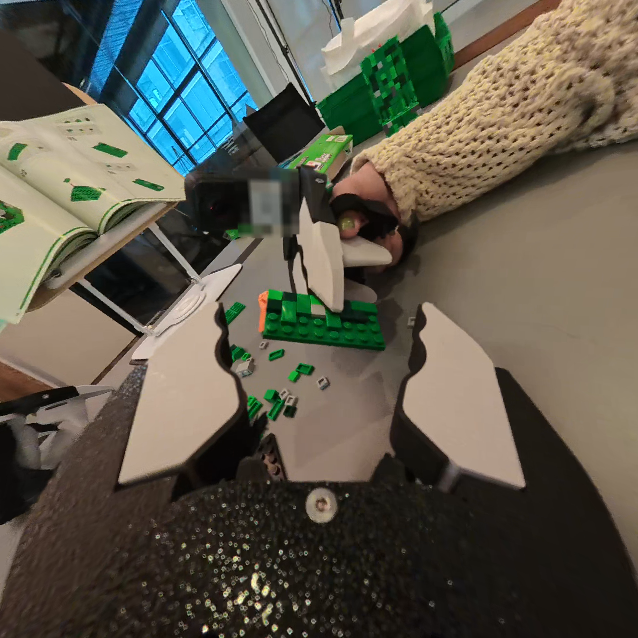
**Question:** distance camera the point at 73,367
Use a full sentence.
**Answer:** In camera coordinates, the point at 73,367 has a depth of 296.2 cm.

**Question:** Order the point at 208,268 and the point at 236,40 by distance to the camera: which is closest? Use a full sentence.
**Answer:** Comparing the point at 208,268 and the point at 236,40, the smaller distance from the camera belongs to the point at 208,268.

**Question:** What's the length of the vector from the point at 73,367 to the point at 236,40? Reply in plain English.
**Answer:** Straight-line distance, the point at 73,367 to the point at 236,40: 443.5 cm.

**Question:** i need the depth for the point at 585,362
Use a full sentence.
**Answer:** The point at 585,362 appears at a camera distance of 12.6 cm.

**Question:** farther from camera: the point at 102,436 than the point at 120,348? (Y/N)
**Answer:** N

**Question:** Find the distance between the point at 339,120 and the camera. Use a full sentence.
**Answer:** The point at 339,120 lies at roughly 69.2 cm from the camera.

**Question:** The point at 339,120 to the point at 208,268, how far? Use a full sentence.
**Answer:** The 3D distance between the point at 339,120 and the point at 208,268 comes to 50.7 cm.

